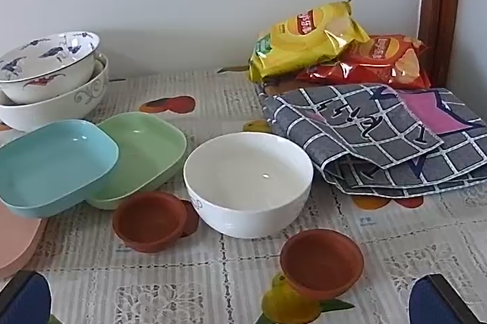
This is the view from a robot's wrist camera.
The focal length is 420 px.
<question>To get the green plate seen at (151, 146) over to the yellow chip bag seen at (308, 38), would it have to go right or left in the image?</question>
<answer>Right.</answer>
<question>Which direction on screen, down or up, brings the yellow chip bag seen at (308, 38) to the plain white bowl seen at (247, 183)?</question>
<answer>Down.</answer>
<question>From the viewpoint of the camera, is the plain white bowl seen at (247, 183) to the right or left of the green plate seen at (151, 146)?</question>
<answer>Right.</answer>
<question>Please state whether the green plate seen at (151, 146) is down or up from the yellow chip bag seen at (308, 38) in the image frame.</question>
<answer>Down.</answer>
